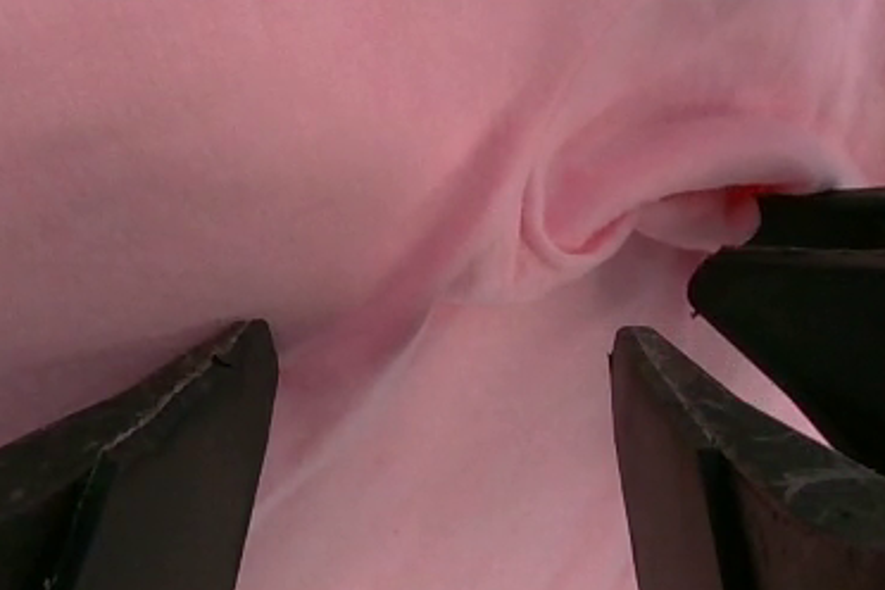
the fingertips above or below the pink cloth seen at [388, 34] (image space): Below.
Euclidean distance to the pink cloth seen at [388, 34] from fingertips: 2.0 inches.
